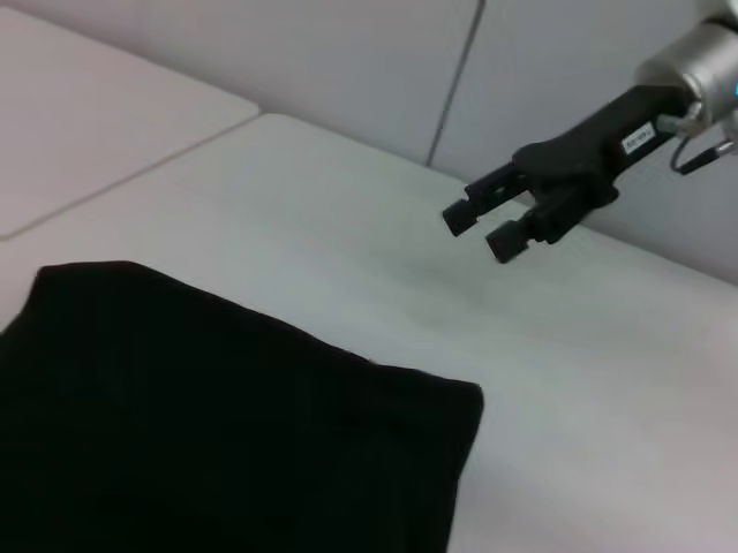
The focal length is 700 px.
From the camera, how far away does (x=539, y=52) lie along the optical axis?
743 millimetres

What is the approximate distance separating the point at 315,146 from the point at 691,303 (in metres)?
0.417

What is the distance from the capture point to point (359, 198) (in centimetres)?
68.8

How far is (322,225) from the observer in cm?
61.6

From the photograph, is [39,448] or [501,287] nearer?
[39,448]

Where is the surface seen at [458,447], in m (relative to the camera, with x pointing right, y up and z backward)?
(0.054, -0.092, -0.388)

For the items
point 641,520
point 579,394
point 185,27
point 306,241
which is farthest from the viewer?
point 185,27

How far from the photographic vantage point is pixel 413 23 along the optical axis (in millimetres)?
767

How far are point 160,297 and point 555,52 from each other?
0.510 metres

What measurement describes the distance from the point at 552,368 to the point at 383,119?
41.1 centimetres

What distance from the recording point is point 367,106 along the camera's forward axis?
2.690 feet

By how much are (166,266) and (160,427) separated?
6.41 inches

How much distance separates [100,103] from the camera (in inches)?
27.69

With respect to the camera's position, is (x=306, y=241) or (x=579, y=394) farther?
(x=306, y=241)

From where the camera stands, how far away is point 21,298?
420 mm

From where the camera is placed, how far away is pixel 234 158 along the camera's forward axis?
2.249 feet

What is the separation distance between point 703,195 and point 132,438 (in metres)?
0.653

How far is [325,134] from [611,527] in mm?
555

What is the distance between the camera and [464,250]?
0.652m

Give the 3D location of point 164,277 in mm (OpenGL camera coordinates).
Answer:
(-127, 2, -455)

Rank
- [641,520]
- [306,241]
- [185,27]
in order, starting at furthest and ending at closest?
[185,27] > [306,241] > [641,520]

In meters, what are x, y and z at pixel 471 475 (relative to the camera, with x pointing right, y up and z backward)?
(0.062, -0.110, -0.397)

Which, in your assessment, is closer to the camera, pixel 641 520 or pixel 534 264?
pixel 641 520
